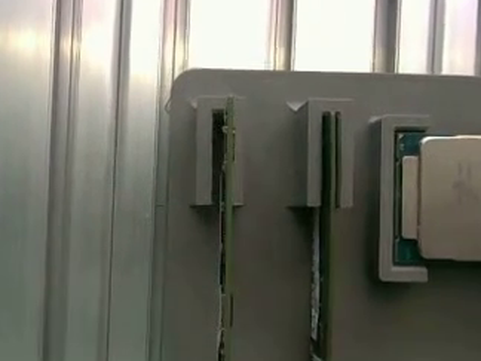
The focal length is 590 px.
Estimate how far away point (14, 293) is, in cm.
21.8
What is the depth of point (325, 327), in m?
0.190
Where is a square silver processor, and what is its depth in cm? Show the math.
Pixel: (471, 213)
Edge pixels: (472, 137), (472, 260)
Apparent span = 260 - 137 = 123 px
Actual span ≈ 4.3 cm
Depth = focal length * actual span / apparent span = 590 * 4.3 / 123 = 20.6 cm
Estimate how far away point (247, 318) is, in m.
0.212
